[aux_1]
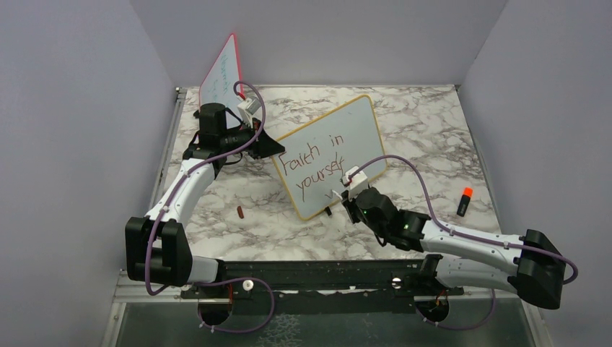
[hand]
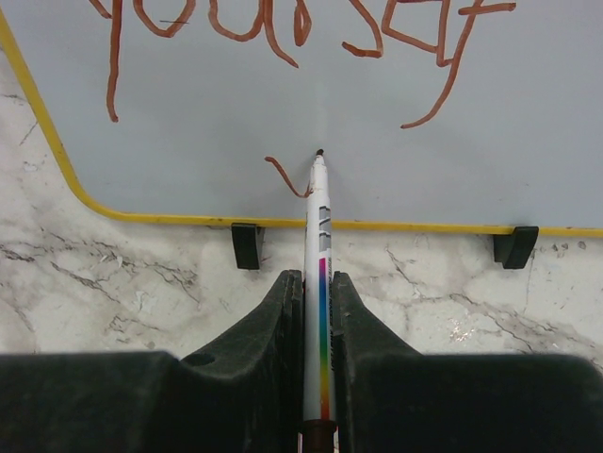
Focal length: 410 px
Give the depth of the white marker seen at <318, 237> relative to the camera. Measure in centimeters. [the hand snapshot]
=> 15.5cm
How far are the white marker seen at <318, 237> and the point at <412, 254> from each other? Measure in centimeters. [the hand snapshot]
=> 11.8cm
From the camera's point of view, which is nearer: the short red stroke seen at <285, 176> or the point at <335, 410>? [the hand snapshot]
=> the point at <335, 410>
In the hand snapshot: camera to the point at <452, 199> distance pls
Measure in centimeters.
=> 21.3cm
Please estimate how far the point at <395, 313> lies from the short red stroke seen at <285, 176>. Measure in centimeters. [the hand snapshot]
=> 10.9cm
